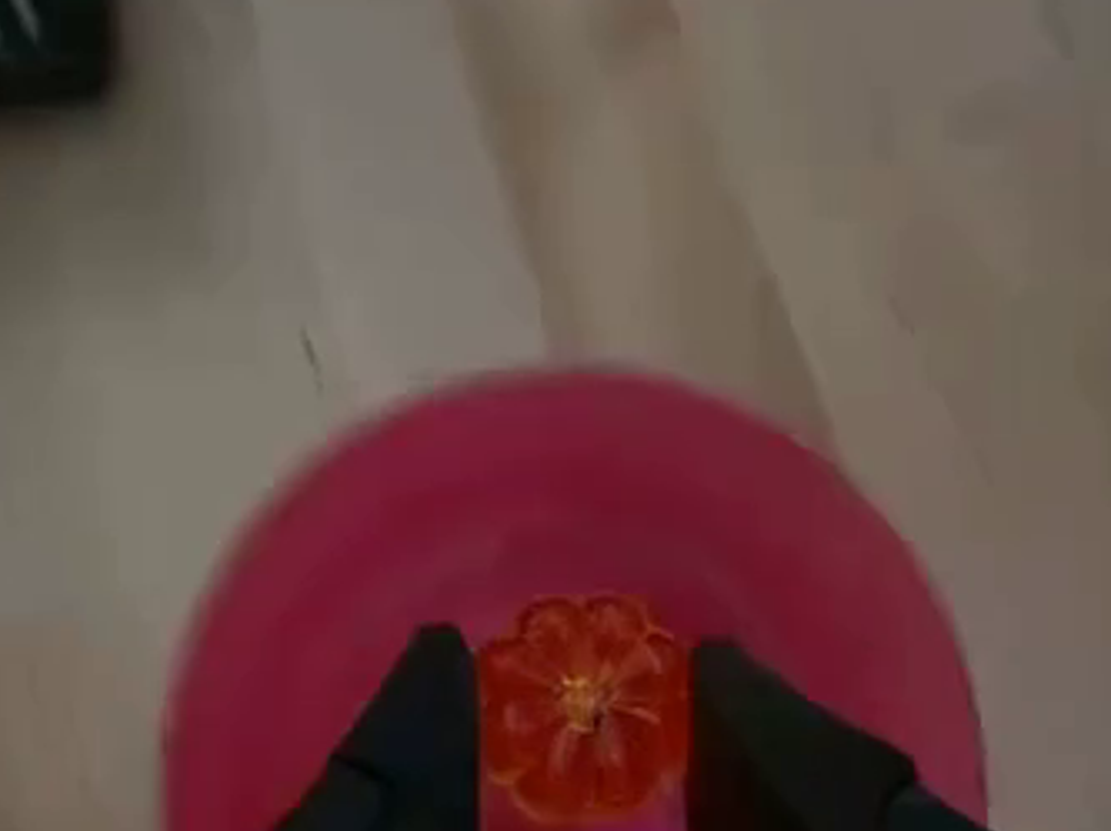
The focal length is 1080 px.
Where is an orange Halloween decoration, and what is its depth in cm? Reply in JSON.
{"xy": [582, 672], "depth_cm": 11.0}
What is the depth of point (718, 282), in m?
0.232
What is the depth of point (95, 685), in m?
0.194
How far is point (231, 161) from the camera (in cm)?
22.7
